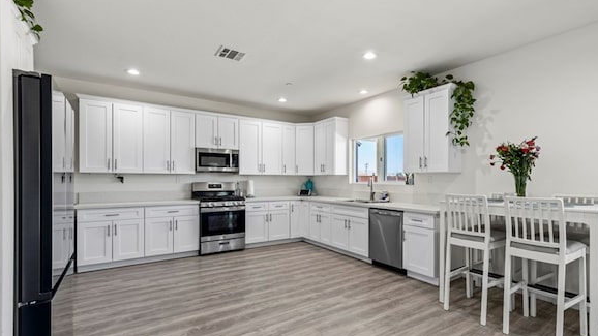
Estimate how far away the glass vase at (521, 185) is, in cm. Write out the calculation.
Opposite edges: (519, 174), (522, 197)
Real size ≈ 21.4 cm
Size in pixels = √((522 - 519)² + (197 - 174)²) = 23 px
Focal length ≈ 300 px
Distance from the camera = focal length × real size / size in pixels = 300 × 21.4 / 23 = 279.1 cm
